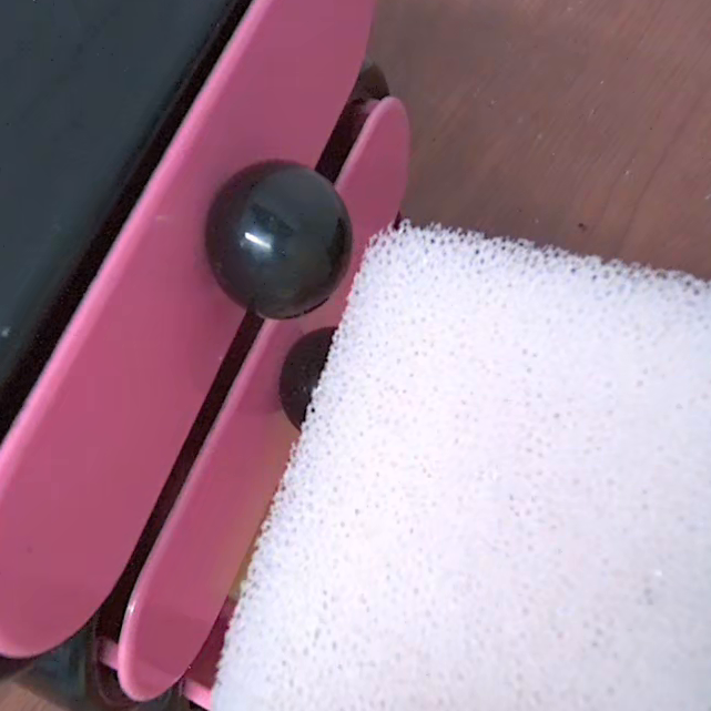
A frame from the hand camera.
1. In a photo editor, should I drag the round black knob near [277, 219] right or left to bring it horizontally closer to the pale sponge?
right
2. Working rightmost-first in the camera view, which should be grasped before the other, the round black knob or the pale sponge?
the pale sponge
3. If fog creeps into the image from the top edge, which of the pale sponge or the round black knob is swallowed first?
the round black knob
